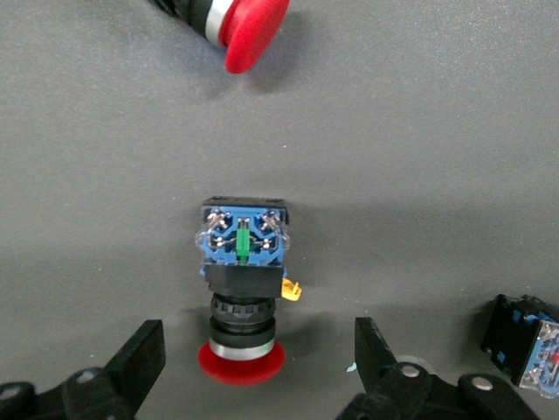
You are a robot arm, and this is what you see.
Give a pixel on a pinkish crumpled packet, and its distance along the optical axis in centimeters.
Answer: I can't find the pinkish crumpled packet in this picture.
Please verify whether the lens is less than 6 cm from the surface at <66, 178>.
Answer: no
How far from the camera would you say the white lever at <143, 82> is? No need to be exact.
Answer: I don't see a white lever.
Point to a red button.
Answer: <243, 271>
